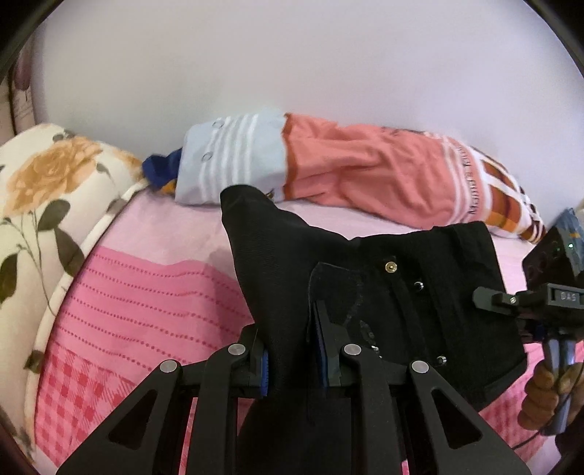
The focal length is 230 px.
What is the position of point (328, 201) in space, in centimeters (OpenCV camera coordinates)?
(5.1, -6.6, 31.6)

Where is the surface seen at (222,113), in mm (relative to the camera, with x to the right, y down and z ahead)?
(-130, -247, 347)

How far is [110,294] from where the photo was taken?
0.559 feet

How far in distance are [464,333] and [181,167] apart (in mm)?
362

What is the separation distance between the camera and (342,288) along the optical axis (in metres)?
0.139

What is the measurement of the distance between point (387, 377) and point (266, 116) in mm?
380

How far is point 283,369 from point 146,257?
0.205 meters

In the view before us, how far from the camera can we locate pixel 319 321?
98mm

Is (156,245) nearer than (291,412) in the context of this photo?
No

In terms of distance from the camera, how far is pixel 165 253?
22.3 cm

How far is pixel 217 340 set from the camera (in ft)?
0.534

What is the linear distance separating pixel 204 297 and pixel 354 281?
12.4 centimetres

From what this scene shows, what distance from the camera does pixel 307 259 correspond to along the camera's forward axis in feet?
0.467

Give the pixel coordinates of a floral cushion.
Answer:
(47, 189)

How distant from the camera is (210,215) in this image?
27.4 cm

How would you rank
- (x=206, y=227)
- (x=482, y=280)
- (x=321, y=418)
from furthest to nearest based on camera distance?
(x=206, y=227)
(x=482, y=280)
(x=321, y=418)

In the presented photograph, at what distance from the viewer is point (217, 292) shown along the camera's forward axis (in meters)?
0.191

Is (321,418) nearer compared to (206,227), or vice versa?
(321,418)

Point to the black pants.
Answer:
(383, 292)

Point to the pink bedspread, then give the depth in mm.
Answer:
[145, 311], 170 mm

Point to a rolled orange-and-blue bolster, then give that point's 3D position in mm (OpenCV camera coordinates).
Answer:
(346,175), at (75, -100, 295)
